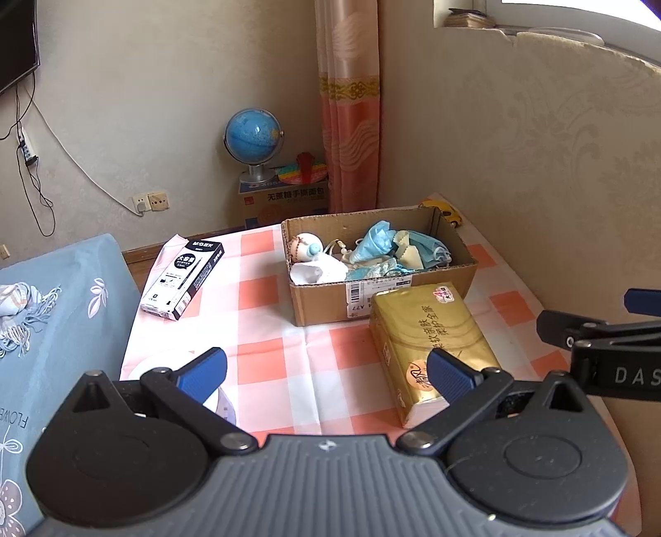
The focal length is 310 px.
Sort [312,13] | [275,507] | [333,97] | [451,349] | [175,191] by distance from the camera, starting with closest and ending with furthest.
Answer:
[275,507] < [451,349] < [333,97] < [312,13] < [175,191]

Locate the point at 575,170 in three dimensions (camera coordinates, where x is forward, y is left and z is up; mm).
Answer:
(268, -304, 131)

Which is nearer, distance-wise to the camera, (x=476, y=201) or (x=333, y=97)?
(x=476, y=201)

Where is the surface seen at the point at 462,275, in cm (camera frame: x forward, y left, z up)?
(34.5, -16.2, 0.3)

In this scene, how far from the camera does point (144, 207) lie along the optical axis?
120.4 centimetres

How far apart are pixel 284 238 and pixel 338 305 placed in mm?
108

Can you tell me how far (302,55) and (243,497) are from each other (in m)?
1.285

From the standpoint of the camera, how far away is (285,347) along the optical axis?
34.4 centimetres

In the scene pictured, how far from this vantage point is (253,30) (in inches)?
33.49

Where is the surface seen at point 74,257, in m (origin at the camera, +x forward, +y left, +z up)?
(0.633, 0.693, 0.056)

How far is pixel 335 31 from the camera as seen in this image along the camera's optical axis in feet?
2.010

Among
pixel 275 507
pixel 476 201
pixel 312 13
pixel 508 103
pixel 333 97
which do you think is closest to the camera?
pixel 275 507

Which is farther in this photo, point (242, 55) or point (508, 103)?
point (242, 55)

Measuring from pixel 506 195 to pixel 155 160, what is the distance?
4.140 feet

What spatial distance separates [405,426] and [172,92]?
1.281 m

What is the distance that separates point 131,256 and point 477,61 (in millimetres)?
1581

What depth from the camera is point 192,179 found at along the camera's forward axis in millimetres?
1189

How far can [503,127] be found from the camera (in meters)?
0.376

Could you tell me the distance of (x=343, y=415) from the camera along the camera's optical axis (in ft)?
0.913

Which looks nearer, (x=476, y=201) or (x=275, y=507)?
(x=275, y=507)

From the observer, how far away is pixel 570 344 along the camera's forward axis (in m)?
0.111

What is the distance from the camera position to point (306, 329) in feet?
1.190

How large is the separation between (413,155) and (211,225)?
0.997 m
